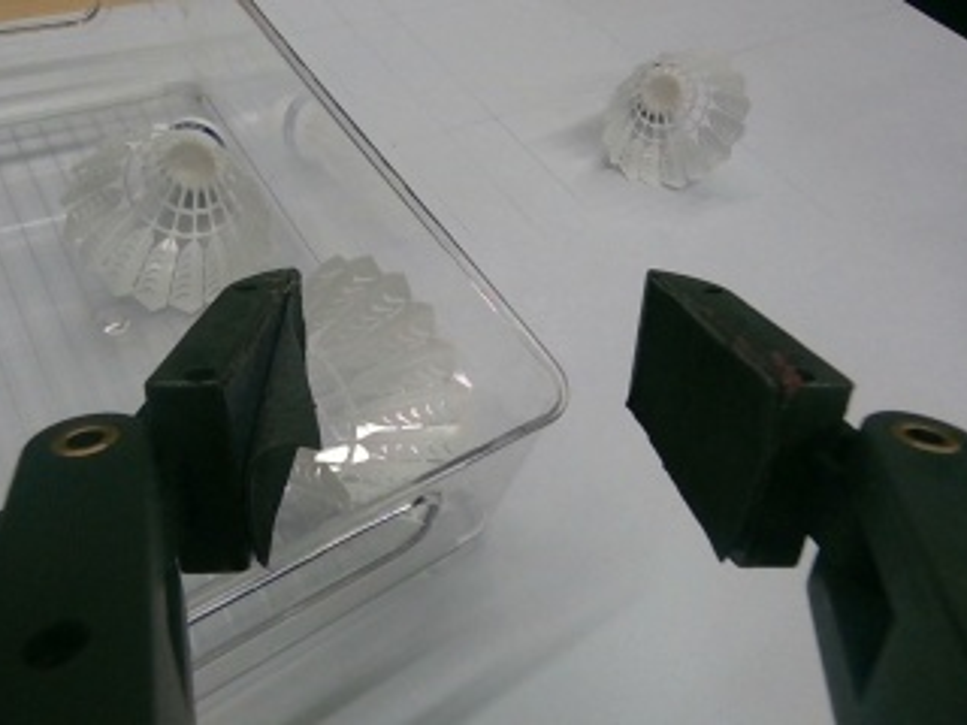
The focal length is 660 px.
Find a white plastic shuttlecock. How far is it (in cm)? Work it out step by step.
Location: (681, 104)
Edges: (605, 120), (741, 120)
Apparent span = 741 - 605 = 136 px
Real span ≈ 6.1 cm
Distance = focal length × real span / apparent span = 660 × 6.1 / 136 = 29.6 cm
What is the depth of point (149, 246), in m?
0.23
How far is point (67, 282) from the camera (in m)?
0.23
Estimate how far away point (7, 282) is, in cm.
22.9
